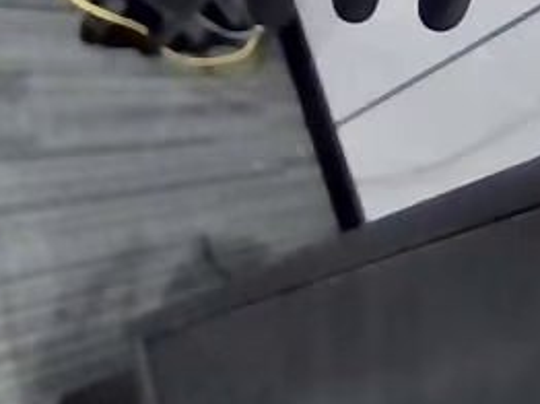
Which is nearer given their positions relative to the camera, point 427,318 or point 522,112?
point 427,318

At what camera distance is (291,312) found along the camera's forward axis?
29.9 cm

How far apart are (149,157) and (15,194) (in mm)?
163

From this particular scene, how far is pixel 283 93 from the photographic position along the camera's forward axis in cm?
93.3

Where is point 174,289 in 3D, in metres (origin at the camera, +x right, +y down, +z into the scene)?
(-0.108, 0.100, 0.734)

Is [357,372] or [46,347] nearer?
[357,372]

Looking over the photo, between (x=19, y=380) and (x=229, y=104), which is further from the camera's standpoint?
(x=229, y=104)

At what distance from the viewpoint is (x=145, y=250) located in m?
0.727

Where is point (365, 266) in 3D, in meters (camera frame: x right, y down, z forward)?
(0.041, 0.027, 0.259)

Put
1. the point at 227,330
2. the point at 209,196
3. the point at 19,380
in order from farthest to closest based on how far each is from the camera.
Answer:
the point at 209,196
the point at 19,380
the point at 227,330

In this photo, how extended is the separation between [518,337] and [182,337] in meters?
0.218

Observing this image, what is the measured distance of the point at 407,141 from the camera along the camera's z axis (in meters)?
0.792

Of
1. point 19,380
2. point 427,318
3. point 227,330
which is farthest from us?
point 19,380

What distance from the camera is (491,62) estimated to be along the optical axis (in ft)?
2.249

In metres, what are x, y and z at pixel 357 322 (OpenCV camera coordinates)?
(0.038, 0.051, 0.267)

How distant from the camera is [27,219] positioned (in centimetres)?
65.8

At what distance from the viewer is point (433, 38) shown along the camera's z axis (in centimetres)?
74.0

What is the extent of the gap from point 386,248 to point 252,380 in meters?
0.122

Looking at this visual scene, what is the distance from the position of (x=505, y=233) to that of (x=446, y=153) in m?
0.565

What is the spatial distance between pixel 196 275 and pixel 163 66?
0.906 ft

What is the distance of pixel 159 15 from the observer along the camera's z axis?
76.6 cm

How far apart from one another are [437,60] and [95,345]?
0.507 meters

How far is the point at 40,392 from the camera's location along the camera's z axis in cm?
62.0
